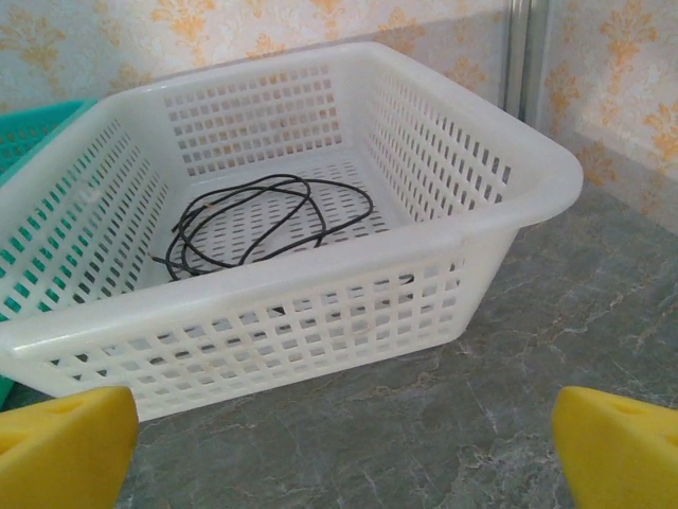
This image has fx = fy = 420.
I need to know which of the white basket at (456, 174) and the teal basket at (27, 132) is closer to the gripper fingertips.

The white basket

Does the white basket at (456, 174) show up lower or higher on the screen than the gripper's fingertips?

Higher

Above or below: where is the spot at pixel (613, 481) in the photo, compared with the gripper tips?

Below

